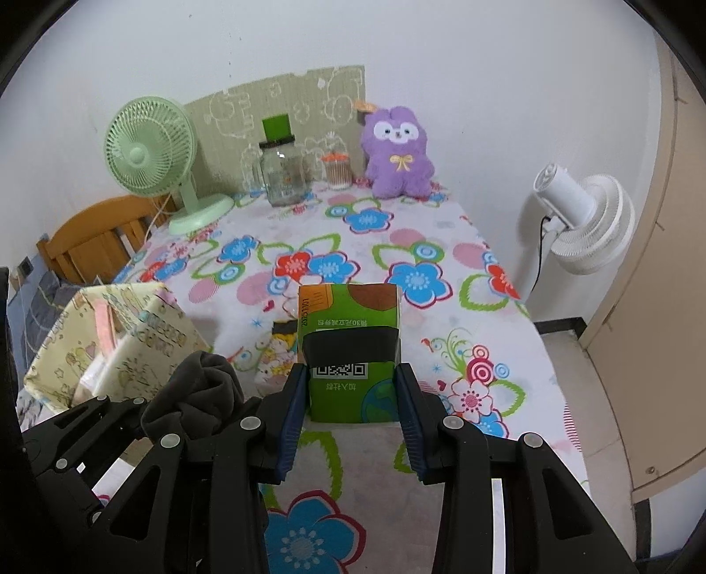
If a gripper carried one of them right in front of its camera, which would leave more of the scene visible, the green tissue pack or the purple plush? The green tissue pack
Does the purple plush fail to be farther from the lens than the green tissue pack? No
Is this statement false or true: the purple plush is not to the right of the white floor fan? True
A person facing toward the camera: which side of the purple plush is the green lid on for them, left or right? Right
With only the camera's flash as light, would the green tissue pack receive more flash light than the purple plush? Yes
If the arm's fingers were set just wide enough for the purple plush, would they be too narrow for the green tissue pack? No
